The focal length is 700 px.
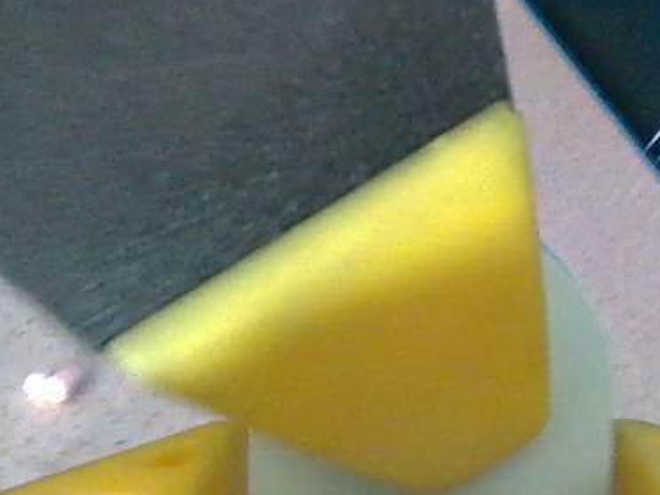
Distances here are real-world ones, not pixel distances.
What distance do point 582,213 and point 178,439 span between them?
54.8 cm

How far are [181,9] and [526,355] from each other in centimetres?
4.1

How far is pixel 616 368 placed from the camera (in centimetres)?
48.2

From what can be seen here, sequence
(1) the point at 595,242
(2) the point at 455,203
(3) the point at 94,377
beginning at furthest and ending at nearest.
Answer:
1. (1) the point at 595,242
2. (3) the point at 94,377
3. (2) the point at 455,203

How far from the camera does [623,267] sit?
550 mm

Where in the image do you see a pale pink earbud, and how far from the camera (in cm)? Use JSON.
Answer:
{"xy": [48, 385], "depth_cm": 37.2}

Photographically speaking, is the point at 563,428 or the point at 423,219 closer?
the point at 423,219

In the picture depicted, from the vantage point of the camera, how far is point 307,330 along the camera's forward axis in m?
0.05

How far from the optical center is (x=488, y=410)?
0.07 metres

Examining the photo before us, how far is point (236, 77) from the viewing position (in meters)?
0.05

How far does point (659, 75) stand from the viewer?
670mm

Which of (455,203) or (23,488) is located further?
(23,488)

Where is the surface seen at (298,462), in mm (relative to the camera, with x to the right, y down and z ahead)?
(-3, 23, 77)

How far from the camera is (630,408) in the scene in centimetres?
46.2

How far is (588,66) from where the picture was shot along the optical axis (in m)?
0.76

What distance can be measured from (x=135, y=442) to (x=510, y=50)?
552 mm

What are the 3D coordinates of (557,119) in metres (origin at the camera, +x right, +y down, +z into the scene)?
(0.226, -0.127, 0.663)
